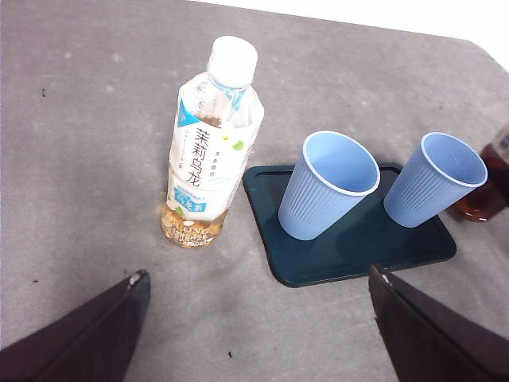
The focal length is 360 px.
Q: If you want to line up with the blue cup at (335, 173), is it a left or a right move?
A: right
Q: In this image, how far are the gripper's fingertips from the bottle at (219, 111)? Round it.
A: approx. 6 in
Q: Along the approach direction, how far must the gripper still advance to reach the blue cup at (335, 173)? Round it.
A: approx. 11 in
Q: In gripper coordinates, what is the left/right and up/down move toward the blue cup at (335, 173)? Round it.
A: 3 in right and 2 in down
